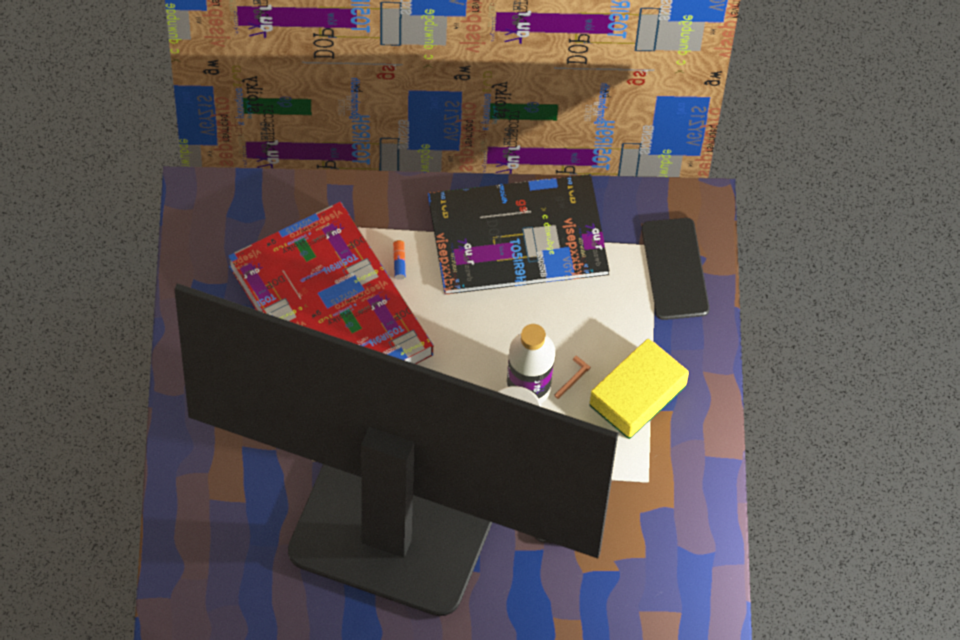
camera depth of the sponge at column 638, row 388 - 4.0 m
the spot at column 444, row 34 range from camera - 4.3 m
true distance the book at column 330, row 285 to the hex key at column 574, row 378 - 0.3 m
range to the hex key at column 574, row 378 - 4.0 m
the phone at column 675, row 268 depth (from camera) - 4.1 m
